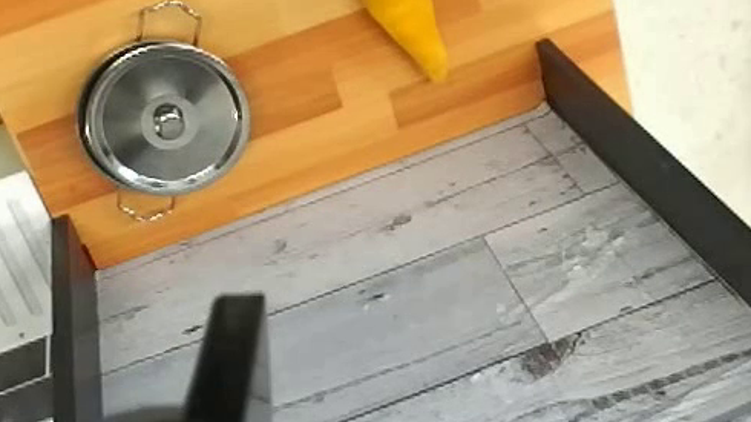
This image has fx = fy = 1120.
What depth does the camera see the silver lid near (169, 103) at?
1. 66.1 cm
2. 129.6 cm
1. 66.1 cm
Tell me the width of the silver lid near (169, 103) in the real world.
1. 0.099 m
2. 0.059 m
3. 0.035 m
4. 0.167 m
1. 0.099 m
